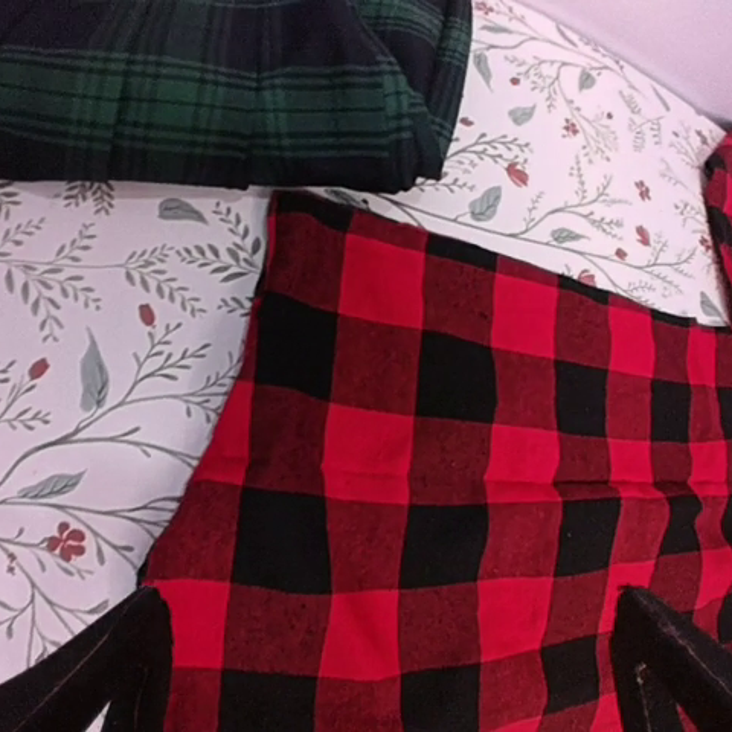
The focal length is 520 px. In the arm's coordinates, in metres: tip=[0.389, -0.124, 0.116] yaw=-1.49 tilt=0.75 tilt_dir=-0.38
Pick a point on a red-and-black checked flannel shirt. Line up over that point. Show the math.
Red-and-black checked flannel shirt: at (467, 443)
Spot straight below the gripper: (291, 549)
Offset right in the image ≈ 0.083 m
Offset up in the image ≈ 0.042 m
Image right, in the arm's axes = (cos(yaw), sin(yaw)) = (cos(-1.49), sin(-1.49)) = (0.081, -0.997)
Image up, in the arm's axes = (-sin(yaw), cos(yaw)) = (0.997, 0.081)
Move = offset right × image right + offset up × image up = 0.083 × (0.081, -0.997) + 0.042 × (0.997, 0.081) = (0.049, -0.079) m
New position = tip + move = (0.389, -0.124) + (0.049, -0.079) = (0.438, -0.203) m
Length of the move = √(0.049² + (-0.079)²) = 0.093 m
Lined up before the move (within 0.02 m)? 0.093 ≥ 0.02, so no
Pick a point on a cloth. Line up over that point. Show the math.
Cloth: at (203, 92)
Spot straight below the gripper: (291, 549)
Offset right in the image ≈ -0.049 m
Offset up in the image ≈ 0.165 m
Image right, in the arm's axes = (cos(yaw), sin(yaw)) = (cos(-1.49), sin(-1.49)) = (0.081, -0.997)
Image up, in the arm's axes = (-sin(yaw), cos(yaw)) = (0.997, 0.081)
Move = offset right × image right + offset up × image up = -0.049 × (0.081, -0.997) + 0.165 × (0.997, 0.081) = (0.161, 0.062) m
New position = tip + move = (0.389, -0.124) + (0.161, 0.062) = (0.550, -0.062) m
Length of the move = √(0.161² + 0.062²) = 0.173 m
Lined up before the move (within 0.02 m)? 0.173 ≥ 0.02, so no
